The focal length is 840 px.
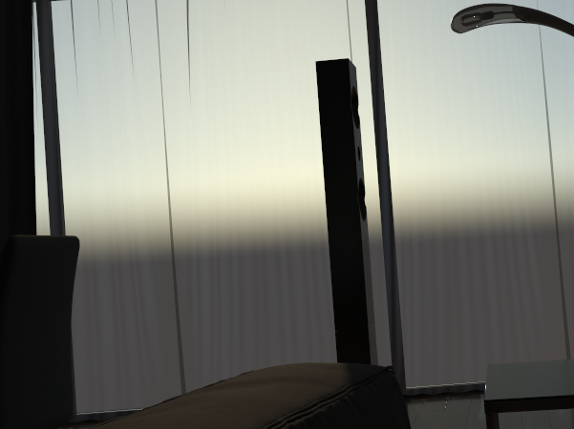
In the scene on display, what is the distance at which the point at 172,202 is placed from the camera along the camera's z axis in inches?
195

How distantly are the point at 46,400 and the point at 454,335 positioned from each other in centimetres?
271

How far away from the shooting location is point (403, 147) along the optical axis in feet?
15.7

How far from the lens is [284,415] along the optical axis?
1.08m

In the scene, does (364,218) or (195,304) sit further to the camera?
(195,304)

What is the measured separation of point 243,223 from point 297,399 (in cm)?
373

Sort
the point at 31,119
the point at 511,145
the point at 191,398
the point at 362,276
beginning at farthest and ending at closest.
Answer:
the point at 31,119 → the point at 511,145 → the point at 362,276 → the point at 191,398

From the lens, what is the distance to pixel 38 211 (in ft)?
16.8

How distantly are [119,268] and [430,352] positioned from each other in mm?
1819

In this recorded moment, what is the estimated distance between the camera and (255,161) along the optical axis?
490cm

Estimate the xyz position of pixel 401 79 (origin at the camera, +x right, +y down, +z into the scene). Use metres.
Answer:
(0.65, -0.78, 4.78)

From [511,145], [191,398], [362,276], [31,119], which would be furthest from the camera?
[31,119]

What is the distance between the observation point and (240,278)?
4851 mm

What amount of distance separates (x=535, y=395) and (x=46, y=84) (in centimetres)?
415

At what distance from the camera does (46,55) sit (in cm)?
510

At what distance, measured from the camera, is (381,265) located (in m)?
4.79

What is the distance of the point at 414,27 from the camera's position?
4812 mm

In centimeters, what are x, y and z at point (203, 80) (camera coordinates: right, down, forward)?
(-46, -77, 499)

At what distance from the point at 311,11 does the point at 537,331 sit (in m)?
2.22

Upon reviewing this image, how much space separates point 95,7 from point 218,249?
158 cm

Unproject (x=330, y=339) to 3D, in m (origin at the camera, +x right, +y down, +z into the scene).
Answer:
(0.25, 0.72, 4.82)

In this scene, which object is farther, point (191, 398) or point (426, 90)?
point (426, 90)
